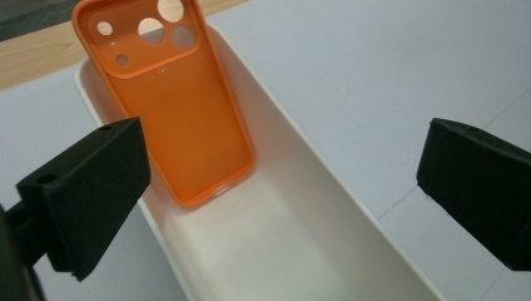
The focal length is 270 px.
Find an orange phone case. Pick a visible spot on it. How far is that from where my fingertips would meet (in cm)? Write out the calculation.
Where the fingertips would meet: pixel (277, 138), depth ≈ 10.8 cm
Orange phone case: pixel (159, 67), depth ≈ 18.3 cm
Ahead = object depth − fingertip depth = 18.3 − 10.8 = 7.5 cm
Right of the fingertips ≈ -7.6 cm
Down from the fingertips ≈ -5.2 cm
Distance = √(ahead² + right² + down²) = √(7.5² + (-7.6)² + (-5.2)²) = 11.9 cm
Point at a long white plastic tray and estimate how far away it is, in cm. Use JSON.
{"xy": [284, 241], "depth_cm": 21.7}
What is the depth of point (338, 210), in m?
0.16
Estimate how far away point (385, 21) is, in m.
0.36
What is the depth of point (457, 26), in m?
0.37
